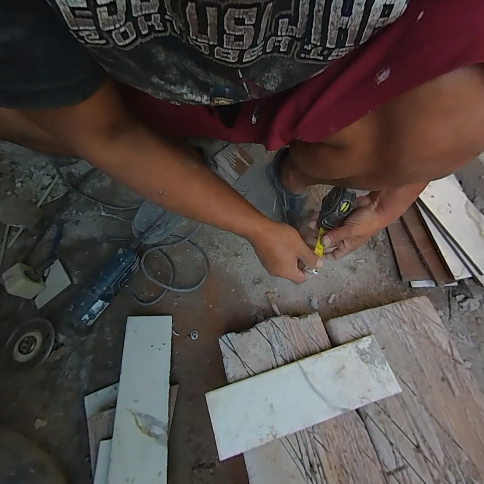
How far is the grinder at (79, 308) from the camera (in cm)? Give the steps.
Opposite edges: (6, 364), (140, 260)
Real span ~ 35.3 cm
Span in the image = sqrt((140 - 6)**2 + (364 - 260)**2) = 170 px
Focal length ~ 250 px
Depth = focal length * real span / span in the image = 250 * 35.3 / 170 = 51.9 cm
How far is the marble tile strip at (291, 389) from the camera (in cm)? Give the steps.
Opposite edges: (212, 428), (386, 361)
Real span ~ 30.5 cm
Span in the image = sqrt((386 - 212)**2 + (428 - 361)**2) = 186 px
Depth = focal length * real span / span in the image = 250 * 30.5 / 186 = 41.0 cm
